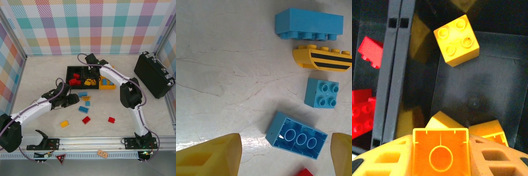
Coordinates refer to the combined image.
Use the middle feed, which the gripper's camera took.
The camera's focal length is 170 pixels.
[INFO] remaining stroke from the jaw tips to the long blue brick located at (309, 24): 3.6 in
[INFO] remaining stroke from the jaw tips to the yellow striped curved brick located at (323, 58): 3.5 in
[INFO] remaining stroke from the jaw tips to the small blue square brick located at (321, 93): 3.6 in
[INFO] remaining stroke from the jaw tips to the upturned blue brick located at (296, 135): 2.5 in
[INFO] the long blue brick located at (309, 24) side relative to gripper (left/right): right
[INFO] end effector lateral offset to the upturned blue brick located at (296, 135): 0.5 in right
